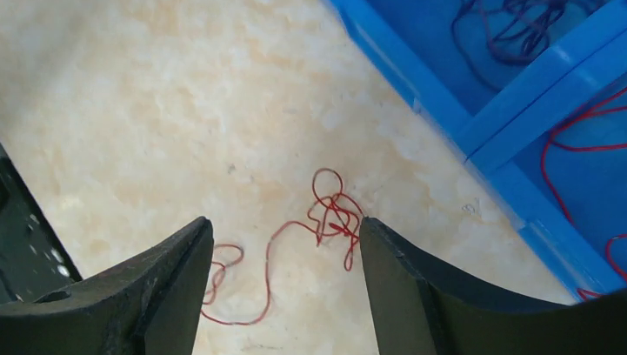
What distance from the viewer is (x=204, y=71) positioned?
1.006 feet

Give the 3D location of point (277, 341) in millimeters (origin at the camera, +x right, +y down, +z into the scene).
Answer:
(-25, 115, 264)

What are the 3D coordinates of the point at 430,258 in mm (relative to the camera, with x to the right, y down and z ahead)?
(30, 21, 100)

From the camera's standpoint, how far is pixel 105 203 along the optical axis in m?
0.321

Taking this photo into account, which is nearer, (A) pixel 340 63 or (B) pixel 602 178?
(B) pixel 602 178

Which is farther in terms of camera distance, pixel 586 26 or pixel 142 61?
pixel 142 61

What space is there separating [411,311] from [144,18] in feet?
1.140

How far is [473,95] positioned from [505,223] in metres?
0.082

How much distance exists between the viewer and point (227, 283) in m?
0.280

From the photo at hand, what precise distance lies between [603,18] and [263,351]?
0.261 m

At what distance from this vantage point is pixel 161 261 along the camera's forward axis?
0.308ft

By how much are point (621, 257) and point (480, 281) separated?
0.185 m

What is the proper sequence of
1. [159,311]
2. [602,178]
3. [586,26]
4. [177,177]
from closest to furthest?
[159,311] → [586,26] → [602,178] → [177,177]

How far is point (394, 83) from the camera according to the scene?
23.5cm

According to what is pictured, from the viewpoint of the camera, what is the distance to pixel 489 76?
24.1 cm

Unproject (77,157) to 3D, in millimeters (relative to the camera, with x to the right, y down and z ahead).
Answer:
(-218, -19, 336)

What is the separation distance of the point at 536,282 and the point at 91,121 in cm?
37.1

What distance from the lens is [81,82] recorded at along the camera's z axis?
13.58 inches

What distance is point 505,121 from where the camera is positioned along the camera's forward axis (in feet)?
0.535

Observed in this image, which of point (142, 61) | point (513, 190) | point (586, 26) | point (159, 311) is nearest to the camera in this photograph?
point (159, 311)

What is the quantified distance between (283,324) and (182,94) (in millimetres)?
200

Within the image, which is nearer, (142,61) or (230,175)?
(230,175)

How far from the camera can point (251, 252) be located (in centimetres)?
27.7
